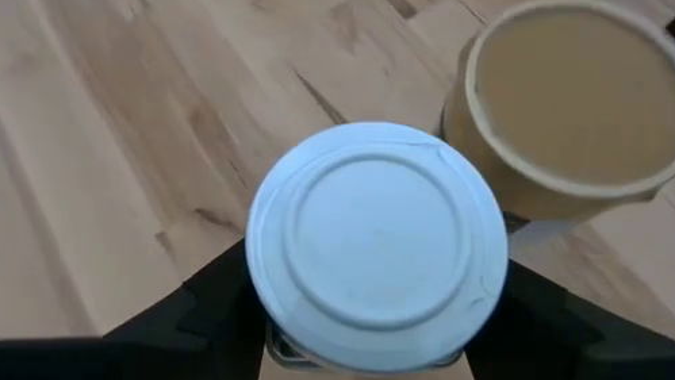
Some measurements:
camera to the spot at pixel (390, 72) distance pls
I need it in meters. 0.240 meters
The spot at pixel (218, 145) is less than 0.38 meters from camera, true? True or false? true
Where along the depth axis is the spot at pixel (399, 121), counting from the camera in meters? 0.231 meters
For this image, determine the depth of the spot at pixel (18, 191). I need it in meters. 0.224 meters
What distance separates the spot at pixel (218, 107) from the camera in meters? 0.236 meters
